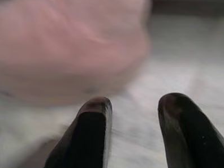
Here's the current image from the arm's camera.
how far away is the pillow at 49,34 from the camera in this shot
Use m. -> 0.365
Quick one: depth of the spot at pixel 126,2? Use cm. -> 34.0
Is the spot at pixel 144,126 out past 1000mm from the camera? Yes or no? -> No.
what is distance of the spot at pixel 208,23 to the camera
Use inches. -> 31.9
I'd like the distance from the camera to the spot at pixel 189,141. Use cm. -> 6.5
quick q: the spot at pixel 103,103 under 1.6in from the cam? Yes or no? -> No.
